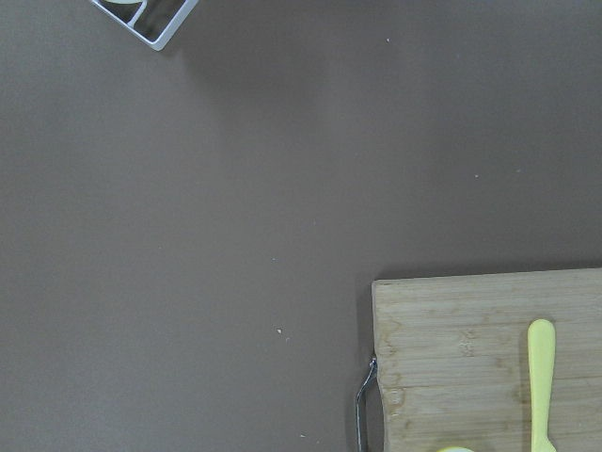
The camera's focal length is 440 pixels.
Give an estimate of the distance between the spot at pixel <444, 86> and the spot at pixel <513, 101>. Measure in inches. 2.4in.
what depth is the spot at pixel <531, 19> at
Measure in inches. 14.5in.
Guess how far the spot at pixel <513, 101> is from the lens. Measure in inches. 14.5in.
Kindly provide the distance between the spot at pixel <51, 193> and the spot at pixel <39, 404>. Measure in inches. 7.0in.
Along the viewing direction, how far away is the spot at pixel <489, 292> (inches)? 14.0in.
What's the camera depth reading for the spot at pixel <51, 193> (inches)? 14.4in.
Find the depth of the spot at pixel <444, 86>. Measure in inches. 14.5in.
